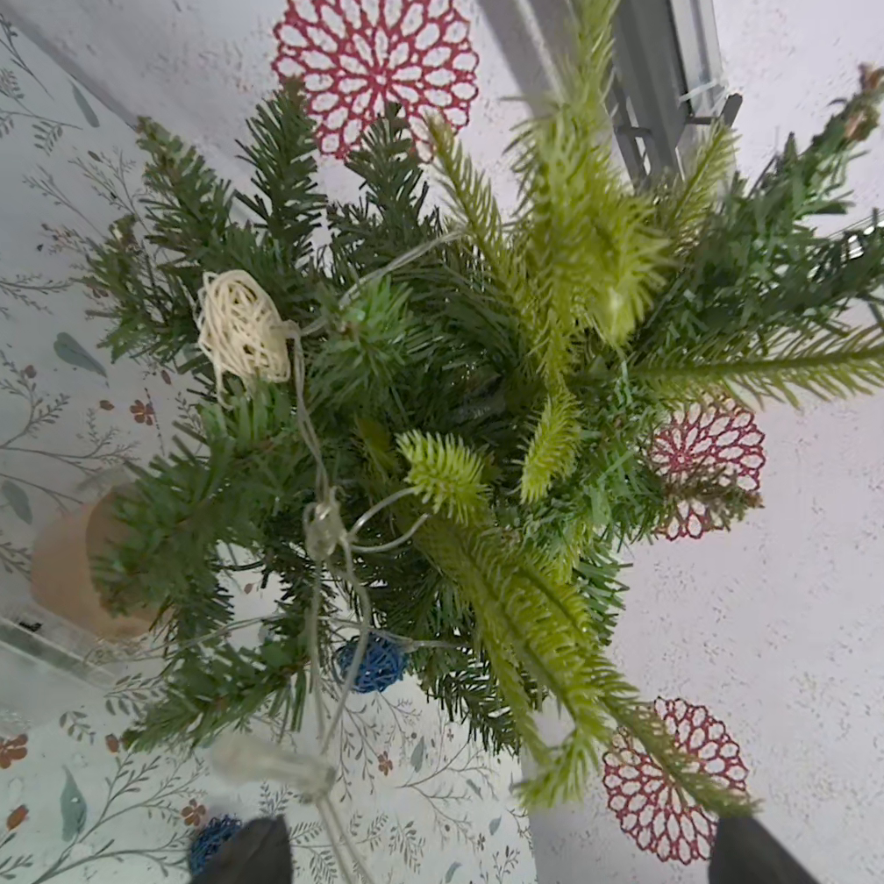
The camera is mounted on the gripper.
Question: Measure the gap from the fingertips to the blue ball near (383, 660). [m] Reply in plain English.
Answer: The separation between the fingertips and the blue ball near (383, 660) measures 0.172 m.

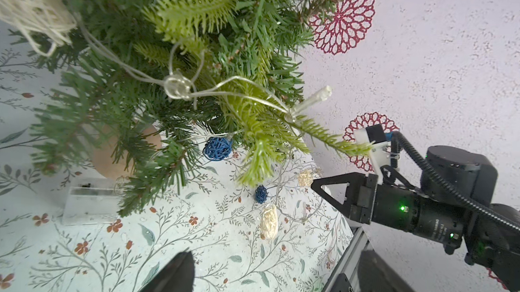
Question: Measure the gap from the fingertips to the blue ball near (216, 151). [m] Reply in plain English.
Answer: The separation between the fingertips and the blue ball near (216, 151) measures 0.162 m.

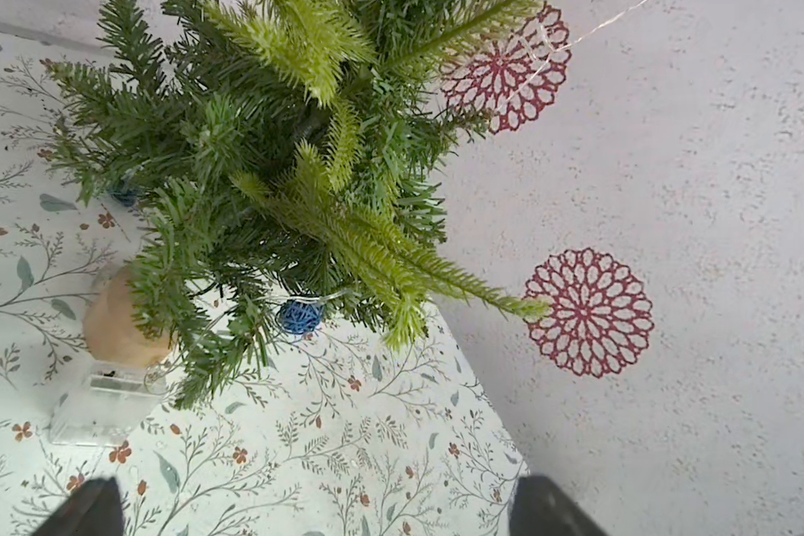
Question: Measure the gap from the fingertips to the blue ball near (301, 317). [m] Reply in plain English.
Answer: The separation between the fingertips and the blue ball near (301, 317) measures 0.255 m.

